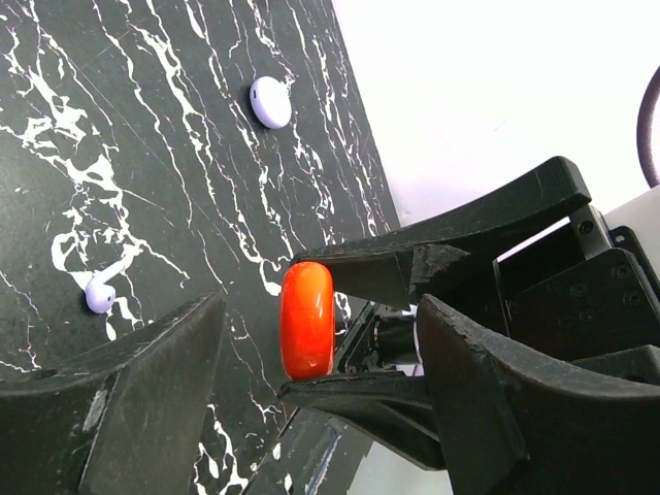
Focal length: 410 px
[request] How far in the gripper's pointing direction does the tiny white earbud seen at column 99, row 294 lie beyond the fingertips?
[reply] 3.9 centimeters
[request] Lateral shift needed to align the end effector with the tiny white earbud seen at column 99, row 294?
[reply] left 11.9 centimeters
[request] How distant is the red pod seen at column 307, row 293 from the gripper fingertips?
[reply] 0.5 centimeters
